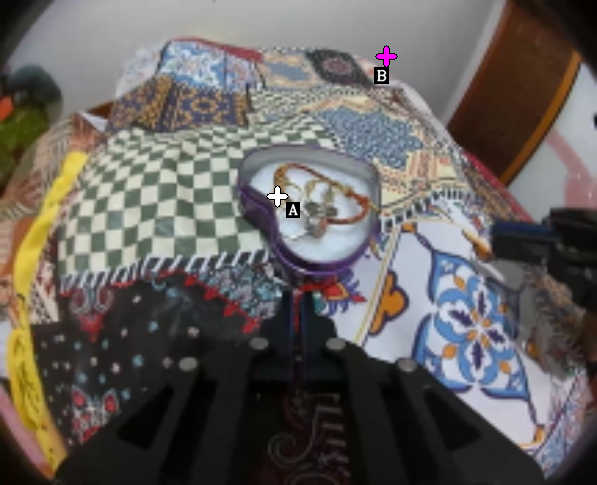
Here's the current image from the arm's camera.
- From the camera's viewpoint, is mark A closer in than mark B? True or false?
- true
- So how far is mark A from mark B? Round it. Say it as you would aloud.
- one hundred sixty-four centimetres
